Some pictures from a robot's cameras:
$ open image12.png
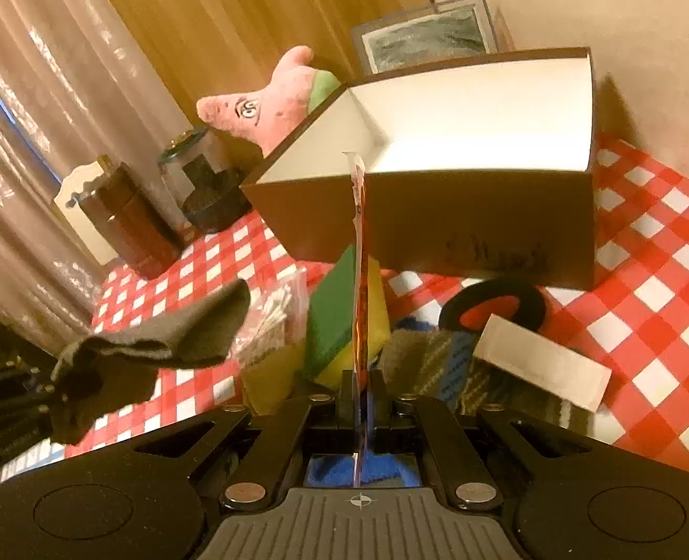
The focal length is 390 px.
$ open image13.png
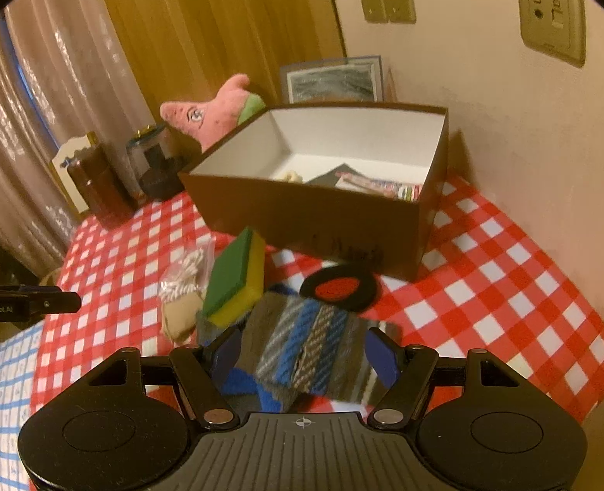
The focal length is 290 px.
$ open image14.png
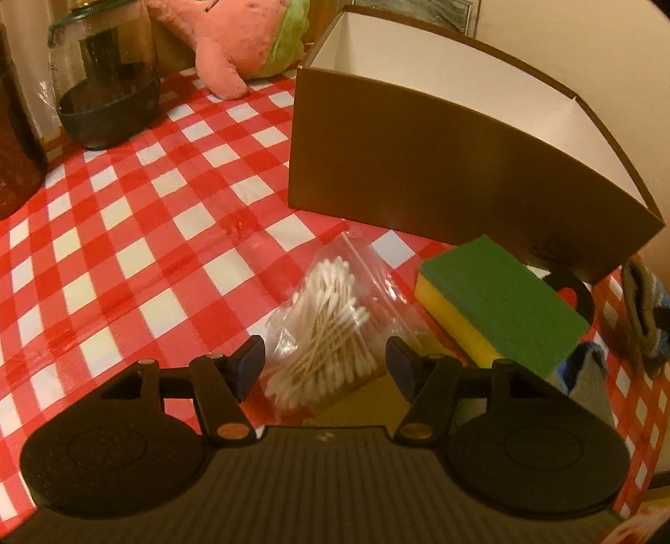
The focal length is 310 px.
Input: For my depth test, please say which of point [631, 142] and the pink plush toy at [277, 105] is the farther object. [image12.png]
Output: the pink plush toy at [277, 105]
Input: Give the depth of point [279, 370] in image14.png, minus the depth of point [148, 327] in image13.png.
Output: -7.7 inches
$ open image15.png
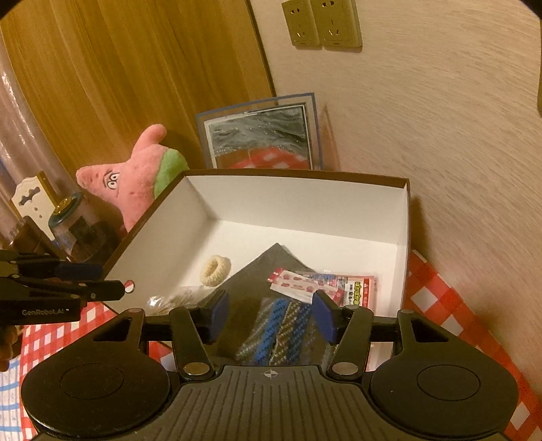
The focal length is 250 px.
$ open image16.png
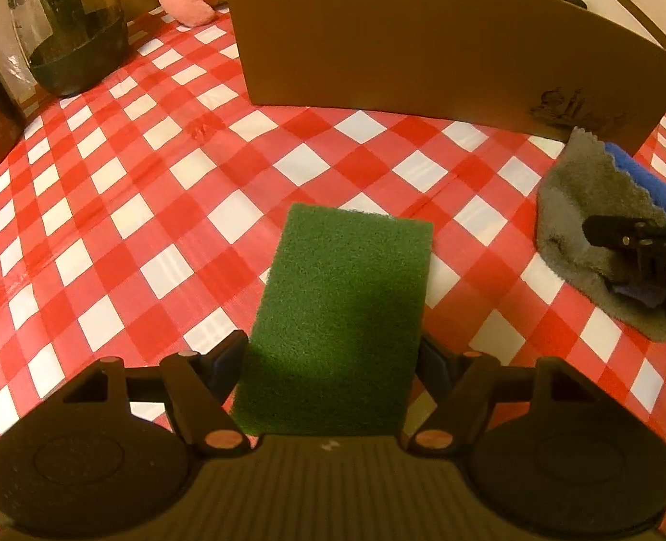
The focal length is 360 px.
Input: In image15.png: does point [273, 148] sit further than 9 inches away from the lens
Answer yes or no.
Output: yes
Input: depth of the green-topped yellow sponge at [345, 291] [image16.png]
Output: approx. 5.8 inches
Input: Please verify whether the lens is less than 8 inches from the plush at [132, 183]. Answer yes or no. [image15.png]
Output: no
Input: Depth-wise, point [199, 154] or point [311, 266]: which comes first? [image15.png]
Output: point [311, 266]
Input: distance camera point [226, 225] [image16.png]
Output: approx. 8.3 inches
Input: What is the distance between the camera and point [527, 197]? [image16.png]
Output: approx. 8.4 inches
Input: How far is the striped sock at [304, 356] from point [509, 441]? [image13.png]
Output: approx. 8.4 inches
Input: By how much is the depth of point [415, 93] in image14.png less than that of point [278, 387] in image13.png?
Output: 3.4 inches
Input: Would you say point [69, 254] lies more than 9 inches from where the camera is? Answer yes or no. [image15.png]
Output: yes
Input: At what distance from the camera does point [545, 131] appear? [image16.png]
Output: approx. 9.1 inches
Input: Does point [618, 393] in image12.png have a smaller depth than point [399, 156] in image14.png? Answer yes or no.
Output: no
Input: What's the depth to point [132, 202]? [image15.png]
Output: approx. 16.2 inches
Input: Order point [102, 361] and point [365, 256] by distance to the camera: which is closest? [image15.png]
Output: point [102, 361]
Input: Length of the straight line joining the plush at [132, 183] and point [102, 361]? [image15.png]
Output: approx. 16.6 inches
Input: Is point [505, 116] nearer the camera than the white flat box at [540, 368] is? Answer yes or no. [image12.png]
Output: no
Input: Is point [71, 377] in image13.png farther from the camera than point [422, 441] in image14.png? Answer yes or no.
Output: yes
